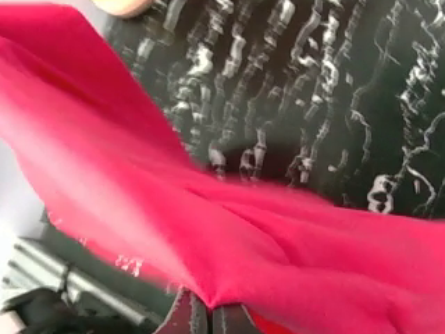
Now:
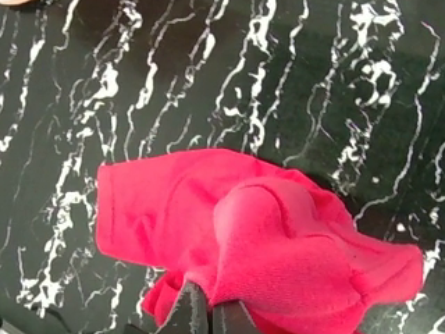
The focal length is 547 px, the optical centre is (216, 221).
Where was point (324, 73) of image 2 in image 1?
[390, 7]
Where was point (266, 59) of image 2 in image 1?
[335, 7]
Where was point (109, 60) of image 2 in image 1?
[200, 40]
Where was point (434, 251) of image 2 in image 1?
out of view
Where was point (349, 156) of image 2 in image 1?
[417, 76]
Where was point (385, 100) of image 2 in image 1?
out of view
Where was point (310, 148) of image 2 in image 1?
[379, 76]
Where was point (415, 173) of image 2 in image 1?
out of view
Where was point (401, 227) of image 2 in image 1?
out of view
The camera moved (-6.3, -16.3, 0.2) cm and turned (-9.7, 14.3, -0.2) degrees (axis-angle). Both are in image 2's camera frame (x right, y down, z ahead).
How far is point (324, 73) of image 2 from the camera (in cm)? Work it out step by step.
Same point in image 1: (390, 7)
Lens distortion: small
Without the rotation = (390, 7) rotated by (9.7, -14.3, 0.2) degrees = (257, -95)
Shift in y = -95 - 73 = -168 px
Pixels from centre = -95 - 221 = -316 px
Depth = (focal length * move down - pixels from centre * move ahead) / shift = (547 * (-16.3) - (-316) * 0.2) / (-168) = (-8916.1 - (-63.2)) / (-168) = -8852.9 / (-168) = 52.7 cm
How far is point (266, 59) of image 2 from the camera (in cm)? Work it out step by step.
Same point in image 1: (335, 7)
Lens distortion: small
Without the rotation = (335, 7) rotated by (9.7, -14.3, 0.2) degrees = (201, -102)
Shift in y = -102 - 59 = -161 px
Pixels from centre = -102 - 221 = -323 px
Depth = (focal length * move down - pixels from centre * move ahead) / shift = (547 * (-16.3) - (-323) * 0.2) / (-161) = (-8916.1 - (-64.6)) / (-161) = -8851.5 / (-161) = 55.0 cm
